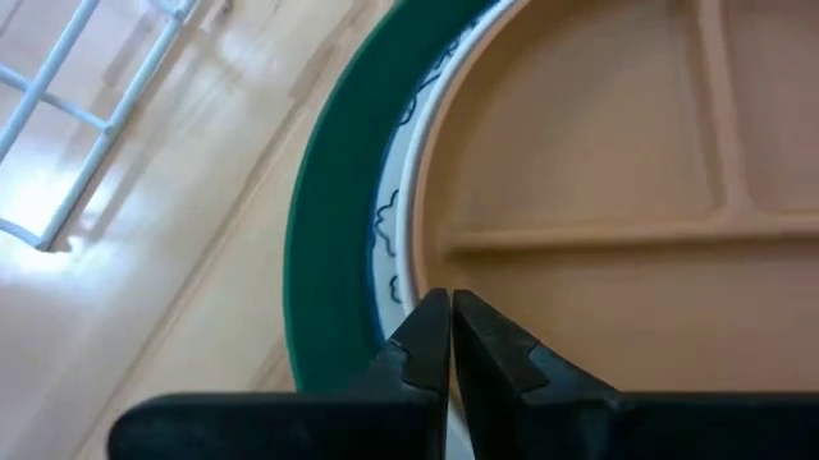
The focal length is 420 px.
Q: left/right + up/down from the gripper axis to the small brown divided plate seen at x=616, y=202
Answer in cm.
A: right: 5cm; up: 2cm
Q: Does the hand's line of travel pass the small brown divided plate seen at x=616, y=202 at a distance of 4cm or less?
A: nope
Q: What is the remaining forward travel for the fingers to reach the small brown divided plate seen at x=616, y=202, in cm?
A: 3cm
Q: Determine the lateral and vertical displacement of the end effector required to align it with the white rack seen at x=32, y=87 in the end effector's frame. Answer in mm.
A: left: 191mm; up: 54mm
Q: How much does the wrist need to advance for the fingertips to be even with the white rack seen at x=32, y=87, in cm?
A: 11cm
